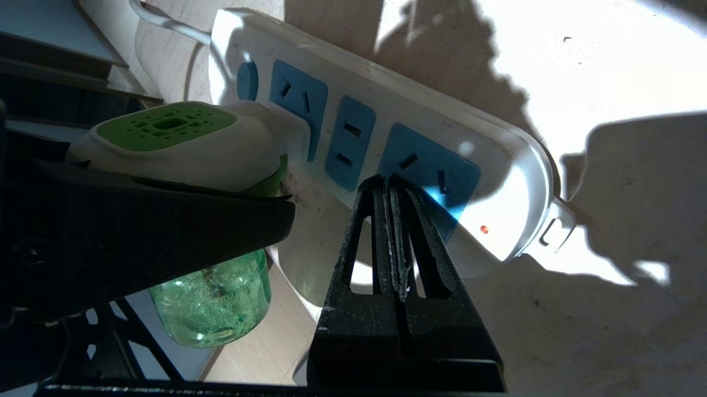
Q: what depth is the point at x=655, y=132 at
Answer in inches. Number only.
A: 4.3
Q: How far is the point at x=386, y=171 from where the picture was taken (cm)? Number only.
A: 14.7
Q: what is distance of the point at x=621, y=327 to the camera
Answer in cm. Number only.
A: 11.6
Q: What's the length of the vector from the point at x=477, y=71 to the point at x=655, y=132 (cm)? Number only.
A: 6.2
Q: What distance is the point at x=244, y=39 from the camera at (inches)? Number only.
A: 7.4
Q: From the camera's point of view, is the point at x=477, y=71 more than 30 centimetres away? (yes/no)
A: no
